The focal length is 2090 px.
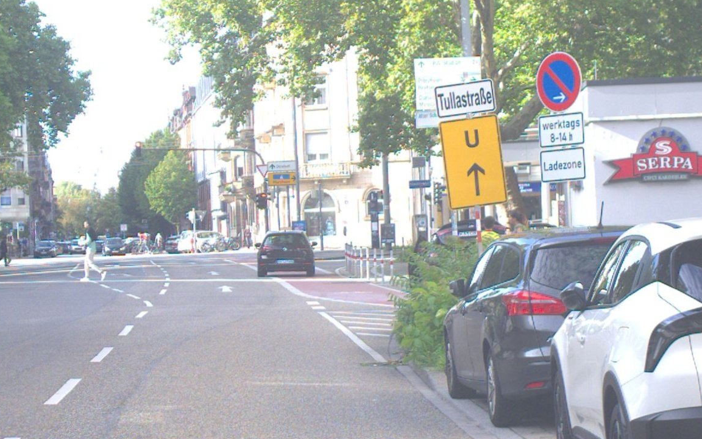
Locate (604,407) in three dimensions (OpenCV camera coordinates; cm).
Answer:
(134, 99, 1108)

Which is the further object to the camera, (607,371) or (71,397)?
(71,397)

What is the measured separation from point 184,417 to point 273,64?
48.9 meters

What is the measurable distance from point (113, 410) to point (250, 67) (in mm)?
51365

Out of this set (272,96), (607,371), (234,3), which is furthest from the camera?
(272,96)

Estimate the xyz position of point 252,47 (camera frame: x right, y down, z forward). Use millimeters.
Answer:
(-3338, -5777, 70779)

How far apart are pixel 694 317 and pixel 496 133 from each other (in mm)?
11433

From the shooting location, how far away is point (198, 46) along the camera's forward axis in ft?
220

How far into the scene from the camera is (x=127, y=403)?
60.9ft

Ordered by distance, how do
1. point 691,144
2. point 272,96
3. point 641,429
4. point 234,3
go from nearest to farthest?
1. point 641,429
2. point 691,144
3. point 234,3
4. point 272,96

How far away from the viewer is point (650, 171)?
4745cm

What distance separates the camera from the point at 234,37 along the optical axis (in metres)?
64.3

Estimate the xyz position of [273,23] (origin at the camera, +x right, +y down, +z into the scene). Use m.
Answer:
(-2.27, -5.68, 60.99)

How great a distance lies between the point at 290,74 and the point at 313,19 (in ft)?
33.9

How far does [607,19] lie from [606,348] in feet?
138

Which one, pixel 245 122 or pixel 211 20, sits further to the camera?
pixel 245 122

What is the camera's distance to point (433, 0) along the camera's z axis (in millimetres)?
53509

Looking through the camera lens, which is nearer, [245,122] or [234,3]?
[234,3]

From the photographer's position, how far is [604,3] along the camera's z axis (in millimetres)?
52562

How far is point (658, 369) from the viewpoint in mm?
9613

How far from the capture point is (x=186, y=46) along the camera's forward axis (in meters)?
66.8

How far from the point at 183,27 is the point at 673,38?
681 inches

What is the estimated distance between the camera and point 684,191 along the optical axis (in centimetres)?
4756
